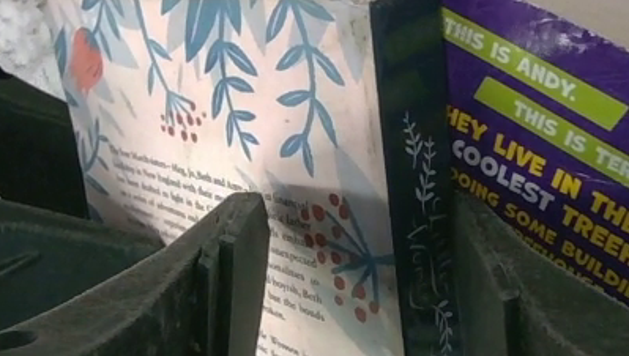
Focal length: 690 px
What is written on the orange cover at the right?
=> That cover is purple, not orange; its text includes "THIS IS ANDY."
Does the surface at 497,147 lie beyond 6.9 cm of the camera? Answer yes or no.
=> Yes.
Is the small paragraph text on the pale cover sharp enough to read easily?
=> No, the small text is blurry and only partly legible.
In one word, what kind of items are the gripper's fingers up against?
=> Books
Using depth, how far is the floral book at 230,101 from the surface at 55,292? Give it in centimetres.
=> 8.7 cm.
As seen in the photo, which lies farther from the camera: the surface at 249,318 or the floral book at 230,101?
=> The floral book at 230,101.
